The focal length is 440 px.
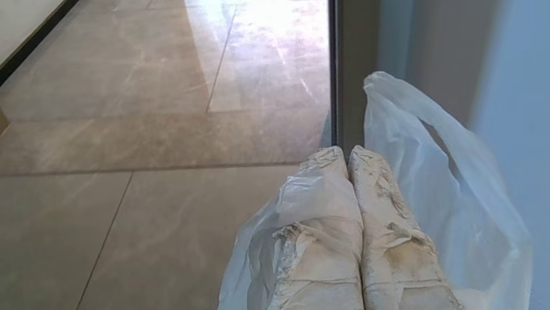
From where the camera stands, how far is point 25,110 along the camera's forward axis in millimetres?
1477

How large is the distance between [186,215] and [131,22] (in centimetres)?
119.8

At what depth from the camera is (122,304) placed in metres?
0.880

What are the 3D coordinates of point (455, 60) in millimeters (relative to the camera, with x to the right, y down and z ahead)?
(265, -139, 638)

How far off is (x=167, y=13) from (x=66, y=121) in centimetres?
78.6

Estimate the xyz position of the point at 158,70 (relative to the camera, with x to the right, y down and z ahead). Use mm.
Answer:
(-406, -290, 1598)

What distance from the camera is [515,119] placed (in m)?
0.455

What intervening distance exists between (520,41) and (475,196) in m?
0.258

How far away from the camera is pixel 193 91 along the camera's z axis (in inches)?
57.93

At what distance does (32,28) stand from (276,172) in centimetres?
130.5

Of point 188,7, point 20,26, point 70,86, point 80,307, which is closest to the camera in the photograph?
point 80,307

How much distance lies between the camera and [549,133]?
0.389m

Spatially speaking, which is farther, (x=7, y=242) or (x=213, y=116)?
(x=213, y=116)

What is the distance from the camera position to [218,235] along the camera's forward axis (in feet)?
3.259

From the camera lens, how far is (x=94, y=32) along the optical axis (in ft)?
6.230

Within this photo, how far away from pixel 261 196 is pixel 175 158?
288 mm

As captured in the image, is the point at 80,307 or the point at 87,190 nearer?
the point at 80,307

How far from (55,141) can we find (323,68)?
0.861m

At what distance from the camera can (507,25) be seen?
1.532 feet

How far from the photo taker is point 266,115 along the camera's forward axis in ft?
4.367

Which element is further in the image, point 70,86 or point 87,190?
point 70,86

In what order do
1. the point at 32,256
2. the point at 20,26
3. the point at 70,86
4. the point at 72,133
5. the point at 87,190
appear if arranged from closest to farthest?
the point at 32,256
the point at 87,190
the point at 72,133
the point at 70,86
the point at 20,26

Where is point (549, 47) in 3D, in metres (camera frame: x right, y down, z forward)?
(0.248, -0.098, 0.386)
